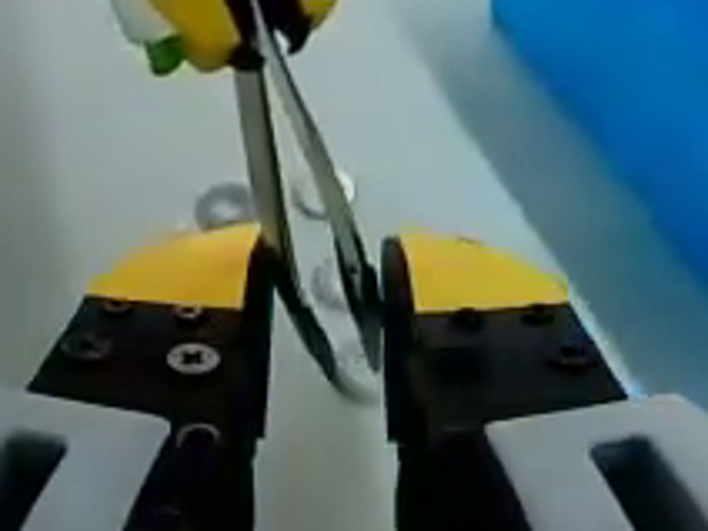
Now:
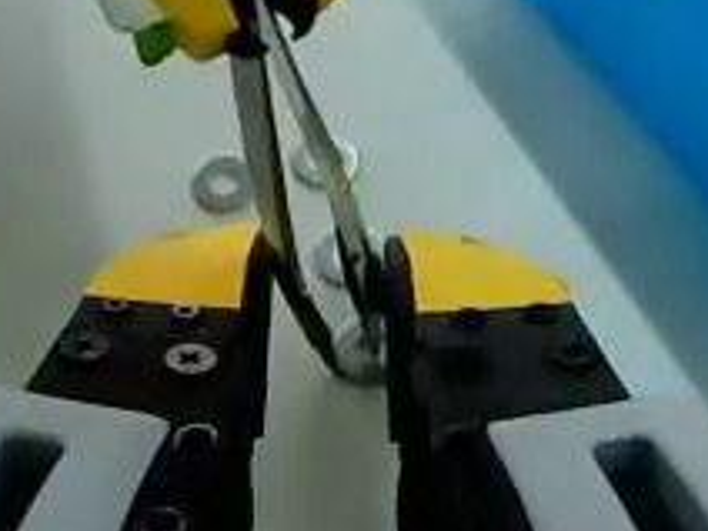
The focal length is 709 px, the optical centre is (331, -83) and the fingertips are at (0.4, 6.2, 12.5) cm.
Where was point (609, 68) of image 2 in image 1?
[589, 117]
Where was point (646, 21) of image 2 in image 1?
[627, 78]
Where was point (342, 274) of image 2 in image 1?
[341, 291]
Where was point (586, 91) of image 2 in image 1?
[566, 137]
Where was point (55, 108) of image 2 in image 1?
[49, 112]
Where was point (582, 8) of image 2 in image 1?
[566, 58]
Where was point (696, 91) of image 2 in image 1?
[669, 144]
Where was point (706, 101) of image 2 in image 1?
[678, 153]
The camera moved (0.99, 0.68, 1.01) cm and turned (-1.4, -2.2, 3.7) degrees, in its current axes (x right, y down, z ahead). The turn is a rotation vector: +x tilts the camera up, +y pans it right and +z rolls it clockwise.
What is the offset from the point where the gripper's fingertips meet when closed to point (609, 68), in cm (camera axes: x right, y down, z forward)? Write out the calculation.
Same point in image 1: (589, 117)
Lens distortion: too large to triangulate
Depth by eye ~ 16.9 cm
Right of the camera ~ 7.1 cm
Down from the camera ~ 3.9 cm
From the fingertips = (right, down, depth) - fingertips = (7.1, 3.9, 16.9) - (0.4, 6.2, 12.5) = (6.7, -2.3, 4.4) cm
Would closing now pinch that exact spot? no
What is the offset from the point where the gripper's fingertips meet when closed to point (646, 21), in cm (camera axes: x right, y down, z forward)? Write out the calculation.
Same point in image 1: (627, 78)
Lens distortion: too large to triangulate
Depth by eye ~ 15.1 cm
Right of the camera ~ 7.3 cm
Down from the camera ~ 2.4 cm
From the fingertips = (right, down, depth) - fingertips = (7.3, 2.4, 15.1) - (0.4, 6.2, 12.5) = (6.9, -3.8, 2.6) cm
Would closing now pinch that exact spot? no
